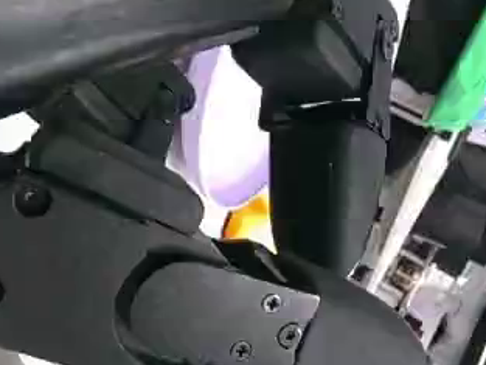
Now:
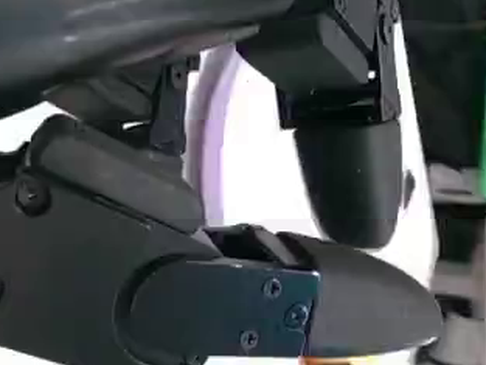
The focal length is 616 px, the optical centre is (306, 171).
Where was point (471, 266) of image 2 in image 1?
[394, 180]
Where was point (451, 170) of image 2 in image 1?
[412, 89]
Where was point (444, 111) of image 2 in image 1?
[427, 30]
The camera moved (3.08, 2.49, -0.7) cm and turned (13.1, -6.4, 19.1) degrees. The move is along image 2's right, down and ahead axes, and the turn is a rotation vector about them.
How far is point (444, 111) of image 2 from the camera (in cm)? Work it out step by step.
In image 1: (427, 30)
Lens distortion: small
With the camera's turn undone = (427, 30) rotated by (-13.1, 6.4, -19.1) degrees = (464, 127)
Shift in x = 464 - 444 = 20 px
Pixels from centre = 464 - 306 = 158 px
Depth = (focal length * move right - pixels from centre * move ahead) / shift = (616 * 3.08 - 158 * (-0.7)) / 20 = (1897.28 - (-110.6)) / 20 = 2007.88 / 20 = 100.4 cm
